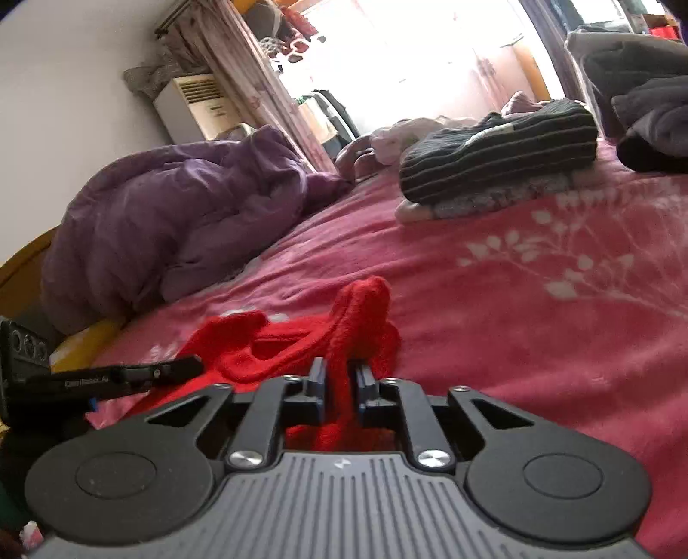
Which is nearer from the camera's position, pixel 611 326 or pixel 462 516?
pixel 462 516

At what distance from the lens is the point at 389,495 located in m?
0.048

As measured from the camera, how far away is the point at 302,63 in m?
2.699

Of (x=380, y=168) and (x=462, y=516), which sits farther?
(x=380, y=168)

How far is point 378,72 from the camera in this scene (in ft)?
8.806

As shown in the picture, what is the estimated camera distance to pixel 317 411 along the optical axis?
87 millimetres

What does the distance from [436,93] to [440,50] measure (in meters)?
0.486

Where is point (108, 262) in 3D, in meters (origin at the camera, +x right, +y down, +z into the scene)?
(-0.593, -0.071, 0.660)

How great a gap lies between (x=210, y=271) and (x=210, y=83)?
1.996 metres

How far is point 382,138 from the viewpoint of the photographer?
0.636 m

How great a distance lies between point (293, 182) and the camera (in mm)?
693

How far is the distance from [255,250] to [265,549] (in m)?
0.665

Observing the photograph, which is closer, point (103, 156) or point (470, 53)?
point (103, 156)

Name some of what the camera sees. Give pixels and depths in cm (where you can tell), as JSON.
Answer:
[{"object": "pink bedspread", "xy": [516, 301], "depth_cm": 16.1}, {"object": "bunched red garment", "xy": [301, 344]}]

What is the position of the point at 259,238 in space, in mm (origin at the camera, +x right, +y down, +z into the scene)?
(-173, -113, 663)

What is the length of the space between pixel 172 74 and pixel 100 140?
69.4 cm

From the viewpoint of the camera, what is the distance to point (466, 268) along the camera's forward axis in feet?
0.696

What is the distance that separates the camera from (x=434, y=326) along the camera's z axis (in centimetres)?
18.4
